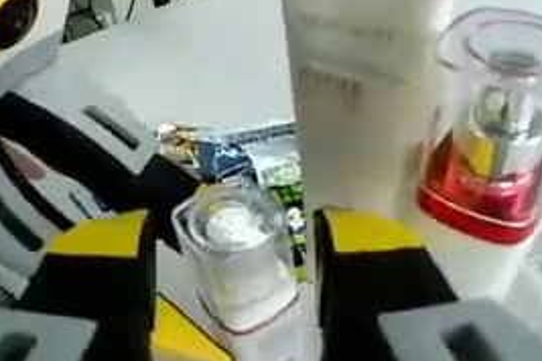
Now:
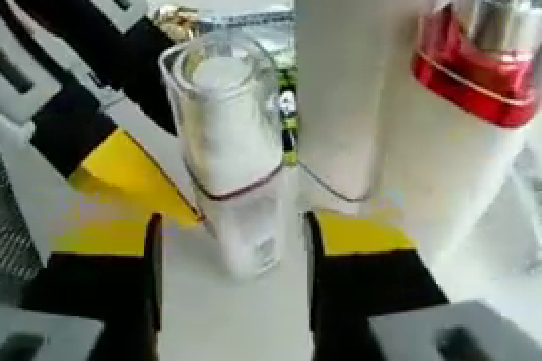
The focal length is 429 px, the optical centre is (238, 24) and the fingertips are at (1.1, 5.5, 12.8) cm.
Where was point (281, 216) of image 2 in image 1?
[299, 334]
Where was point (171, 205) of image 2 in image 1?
[193, 342]
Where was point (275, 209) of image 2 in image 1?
[294, 333]
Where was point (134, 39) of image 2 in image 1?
[147, 179]
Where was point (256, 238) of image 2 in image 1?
[277, 359]
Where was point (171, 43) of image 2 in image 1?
[178, 178]
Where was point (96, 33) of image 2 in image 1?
[106, 175]
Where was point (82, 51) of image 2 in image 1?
[89, 193]
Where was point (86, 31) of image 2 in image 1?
[95, 172]
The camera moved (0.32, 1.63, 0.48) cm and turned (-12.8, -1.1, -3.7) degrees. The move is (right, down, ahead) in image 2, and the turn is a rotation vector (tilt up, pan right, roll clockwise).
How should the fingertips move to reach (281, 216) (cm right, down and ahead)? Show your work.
In image 1: (299, 334)
Lens distortion: too large to triangulate
Depth by eye ≈ 14.9 cm
Right of the camera ≈ 1.6 cm
Down from the camera ≈ 7.2 cm
Offset = (right, down, depth) - fingertips = (1.6, 7.2, 14.9) - (1.1, 5.5, 12.8) = (0.5, 1.7, 2.1) cm
Would closing now pinch that exact spot? no
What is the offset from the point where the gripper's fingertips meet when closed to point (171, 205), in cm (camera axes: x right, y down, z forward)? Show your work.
In image 1: (193, 342)
Lens distortion: too large to triangulate
Depth by eye ≈ 13.8 cm
Right of the camera ≈ -2.3 cm
Down from the camera ≈ 6.3 cm
Offset = (right, down, depth) - fingertips = (-2.3, 6.3, 13.8) - (1.1, 5.5, 12.8) = (-3.4, 0.8, 1.0) cm
Would closing now pinch that exact spot? maybe
